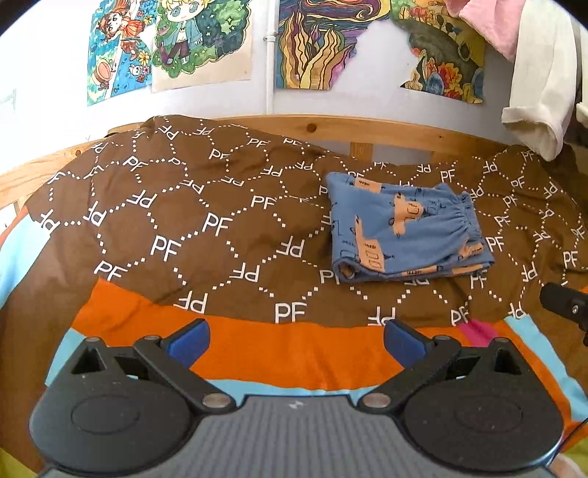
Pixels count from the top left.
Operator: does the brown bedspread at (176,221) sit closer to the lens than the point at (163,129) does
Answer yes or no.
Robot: yes
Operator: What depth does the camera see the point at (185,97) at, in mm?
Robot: 541 mm
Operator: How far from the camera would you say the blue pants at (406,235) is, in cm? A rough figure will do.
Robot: 31 cm
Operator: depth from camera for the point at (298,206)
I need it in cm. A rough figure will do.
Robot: 38 cm
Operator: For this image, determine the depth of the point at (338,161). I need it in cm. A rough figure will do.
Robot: 50 cm
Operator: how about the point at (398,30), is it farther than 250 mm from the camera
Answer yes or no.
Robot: yes
